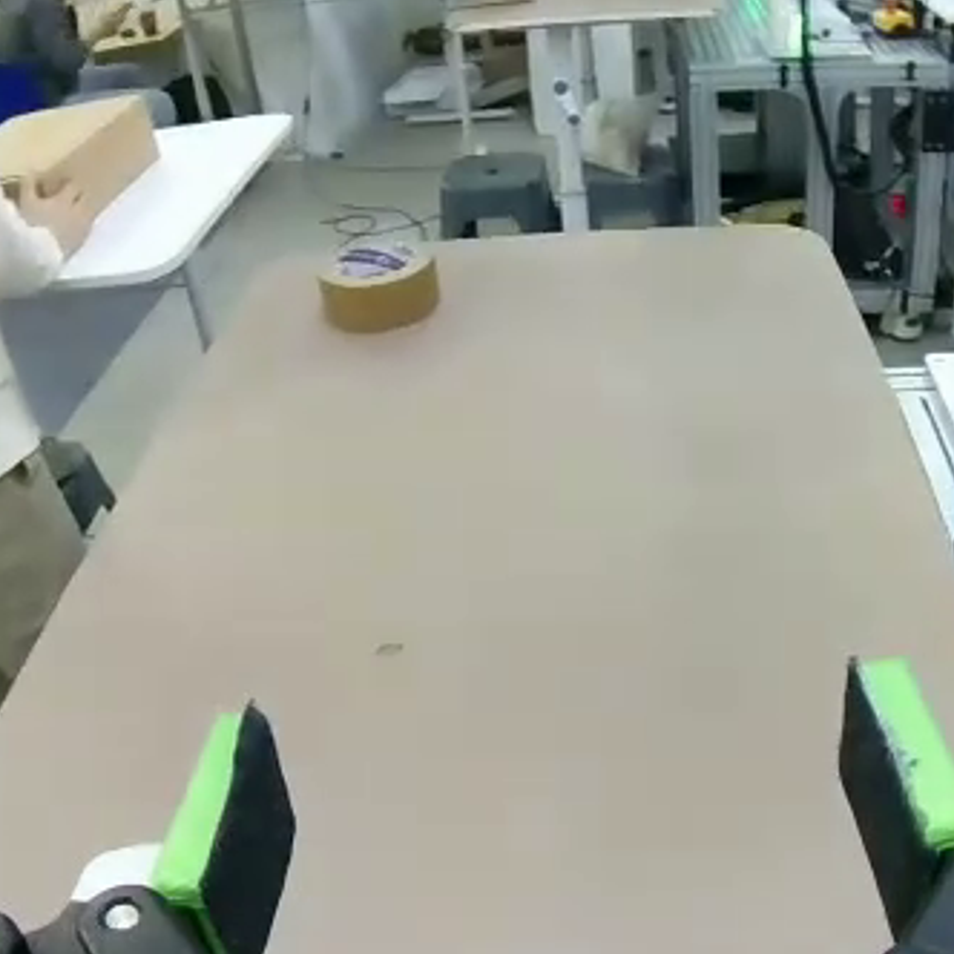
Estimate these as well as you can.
is the tape roll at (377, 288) left or right of the cardboard box at (96, 145) in this picture? Answer in JSON.
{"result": "right"}
Would a finger opening of 7.3 inches be too small for the tape roll? Answer in JSON.
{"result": false}
